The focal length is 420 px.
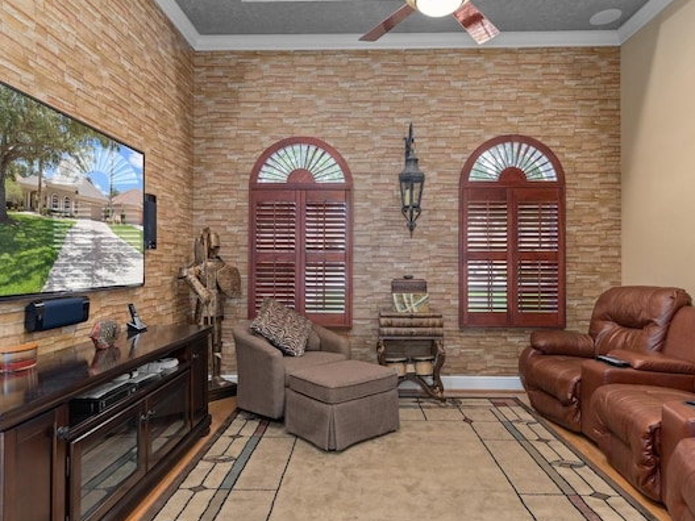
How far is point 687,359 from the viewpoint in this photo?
282 centimetres

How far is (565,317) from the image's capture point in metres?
4.13

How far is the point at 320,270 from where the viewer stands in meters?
4.22

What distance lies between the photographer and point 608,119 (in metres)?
4.16

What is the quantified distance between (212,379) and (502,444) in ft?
8.33

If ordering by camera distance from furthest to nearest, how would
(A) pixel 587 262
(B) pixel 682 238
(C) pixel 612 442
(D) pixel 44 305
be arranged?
(A) pixel 587 262
(B) pixel 682 238
(C) pixel 612 442
(D) pixel 44 305

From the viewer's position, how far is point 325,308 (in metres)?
4.21

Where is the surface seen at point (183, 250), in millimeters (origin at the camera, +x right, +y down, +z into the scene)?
(-1578, -95, 4100)

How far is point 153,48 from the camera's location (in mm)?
3473

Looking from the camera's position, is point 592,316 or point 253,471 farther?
point 592,316

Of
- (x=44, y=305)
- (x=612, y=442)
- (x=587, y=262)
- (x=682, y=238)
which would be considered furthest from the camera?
(x=587, y=262)

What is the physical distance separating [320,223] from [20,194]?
2.57m

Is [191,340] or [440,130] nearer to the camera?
[191,340]

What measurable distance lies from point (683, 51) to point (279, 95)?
3.52 metres

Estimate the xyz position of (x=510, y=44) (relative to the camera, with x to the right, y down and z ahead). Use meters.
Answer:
(1.63, -2.16, 4.16)

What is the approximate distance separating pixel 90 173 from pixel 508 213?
3516 mm

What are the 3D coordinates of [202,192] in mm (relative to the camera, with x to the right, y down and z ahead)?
(-1485, -694, 4344)

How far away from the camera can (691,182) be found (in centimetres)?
323

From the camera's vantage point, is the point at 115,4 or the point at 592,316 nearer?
the point at 115,4

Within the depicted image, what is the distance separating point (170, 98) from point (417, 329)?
302cm

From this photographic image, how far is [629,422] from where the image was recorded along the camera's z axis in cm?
229

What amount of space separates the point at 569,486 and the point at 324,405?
1.52 metres

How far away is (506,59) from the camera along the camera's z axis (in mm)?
4191
